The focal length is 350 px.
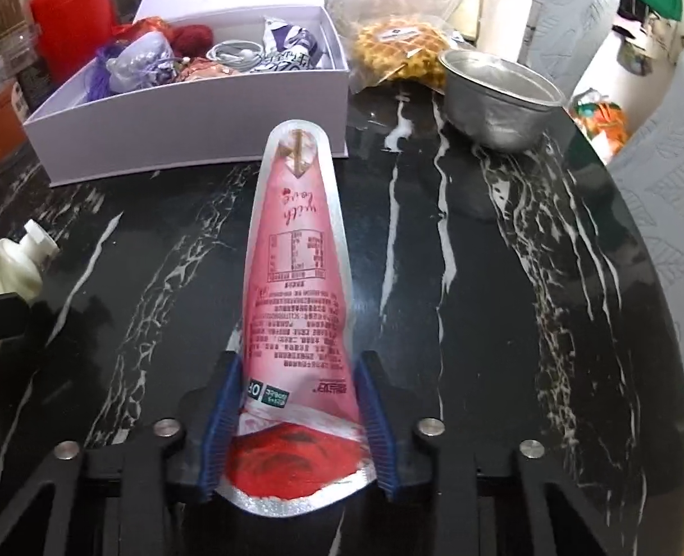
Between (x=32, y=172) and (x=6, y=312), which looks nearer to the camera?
(x=6, y=312)

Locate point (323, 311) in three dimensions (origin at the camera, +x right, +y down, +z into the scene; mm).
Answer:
(-6, 11, 119)

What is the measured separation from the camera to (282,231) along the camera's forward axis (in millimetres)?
127

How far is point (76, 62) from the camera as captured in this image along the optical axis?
9.44 inches

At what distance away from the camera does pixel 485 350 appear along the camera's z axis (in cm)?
13.8

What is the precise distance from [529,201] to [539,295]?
74 mm

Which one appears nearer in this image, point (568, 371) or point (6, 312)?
point (6, 312)

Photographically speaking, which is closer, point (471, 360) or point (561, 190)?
point (471, 360)

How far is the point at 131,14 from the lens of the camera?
297 millimetres

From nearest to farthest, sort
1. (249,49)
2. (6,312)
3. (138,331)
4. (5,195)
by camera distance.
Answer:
(6,312) < (138,331) < (5,195) < (249,49)

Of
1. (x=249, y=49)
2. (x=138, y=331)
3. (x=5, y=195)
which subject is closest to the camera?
(x=138, y=331)

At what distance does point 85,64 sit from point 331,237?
14.68 inches

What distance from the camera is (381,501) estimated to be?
10.2 centimetres

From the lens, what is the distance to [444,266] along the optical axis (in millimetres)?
162

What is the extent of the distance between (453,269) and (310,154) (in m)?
0.085

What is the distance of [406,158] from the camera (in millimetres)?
211

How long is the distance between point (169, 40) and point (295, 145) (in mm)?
240

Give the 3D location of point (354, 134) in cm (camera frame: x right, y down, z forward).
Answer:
(1.0, -9.8, 22.4)

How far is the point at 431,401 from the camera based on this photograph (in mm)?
124

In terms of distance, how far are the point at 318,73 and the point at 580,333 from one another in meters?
0.190

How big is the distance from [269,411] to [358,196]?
0.403ft

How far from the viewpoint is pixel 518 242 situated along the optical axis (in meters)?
0.176

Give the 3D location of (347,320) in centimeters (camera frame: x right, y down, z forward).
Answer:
(0.2, 1.5, 12.3)
